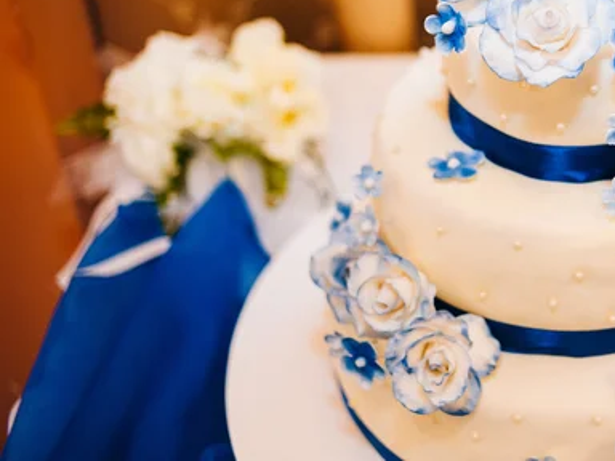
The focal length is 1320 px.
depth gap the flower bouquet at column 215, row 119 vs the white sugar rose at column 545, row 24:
40.8 centimetres
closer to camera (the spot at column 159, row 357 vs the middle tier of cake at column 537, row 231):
the middle tier of cake at column 537, row 231
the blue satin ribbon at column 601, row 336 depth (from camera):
80.4 centimetres
